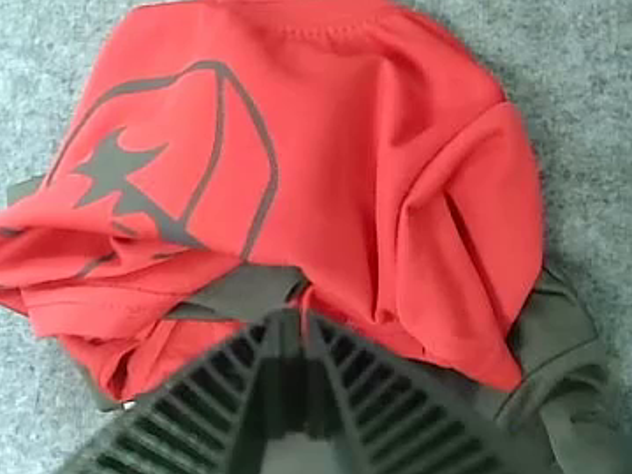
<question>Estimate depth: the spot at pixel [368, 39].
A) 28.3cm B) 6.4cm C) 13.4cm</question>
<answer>A) 28.3cm</answer>
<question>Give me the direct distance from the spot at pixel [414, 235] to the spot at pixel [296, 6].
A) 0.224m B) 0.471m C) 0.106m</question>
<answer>C) 0.106m</answer>
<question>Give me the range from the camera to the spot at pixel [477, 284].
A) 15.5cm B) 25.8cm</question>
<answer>B) 25.8cm</answer>
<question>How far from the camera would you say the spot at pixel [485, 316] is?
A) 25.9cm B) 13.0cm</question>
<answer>A) 25.9cm</answer>
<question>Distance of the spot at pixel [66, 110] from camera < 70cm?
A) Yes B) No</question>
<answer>A) Yes</answer>
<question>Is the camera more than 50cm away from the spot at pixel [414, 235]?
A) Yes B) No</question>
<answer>B) No</answer>
